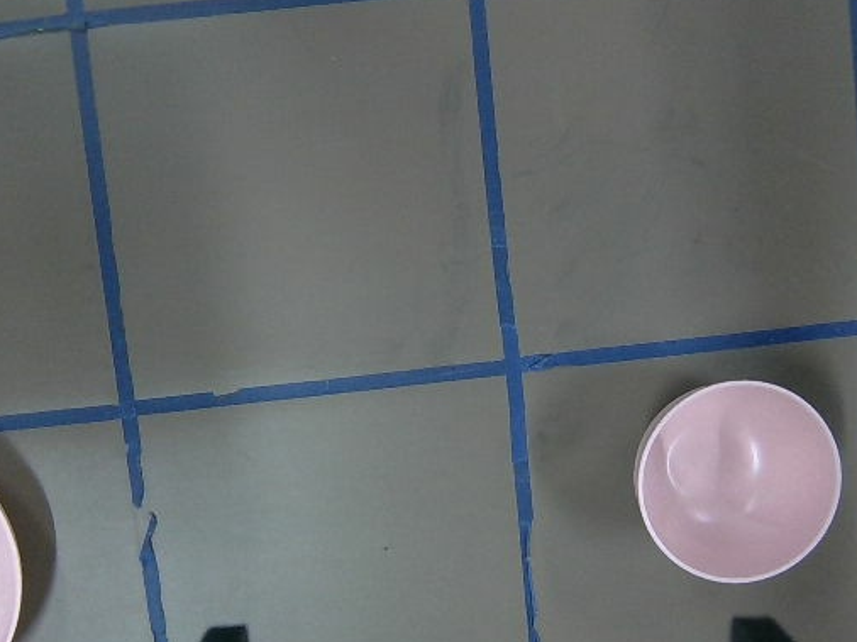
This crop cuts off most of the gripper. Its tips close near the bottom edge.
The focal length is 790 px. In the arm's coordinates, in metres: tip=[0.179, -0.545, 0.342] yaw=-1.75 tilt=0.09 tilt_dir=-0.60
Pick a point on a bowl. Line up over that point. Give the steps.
Bowl: pixel (737, 468)
Where the gripper would land: (432, 433)
Gap right in the image ≈ 0.197 m
Gap up in the image ≈ -0.027 m
Image right, in the arm's axes = (cos(yaw), sin(yaw)) = (cos(-1.75), sin(-1.75)) = (-0.178, -0.984)
Image up, in the arm's axes = (-sin(yaw), cos(yaw)) = (0.984, -0.178)
Move = gap right × image right + gap up × image up = 0.197 × (-0.178, -0.984) + (-0.027) × (0.984, -0.178) = (-0.062, -0.189) m
Goal = tip + move = (0.179, -0.545) + (-0.062, -0.189) = (0.117, -0.734) m
Distance to move = √((-0.062)² + (-0.189)²) = 0.199 m
Already lined up (within 0.02 m)? 0.199 ≥ 0.02, so no
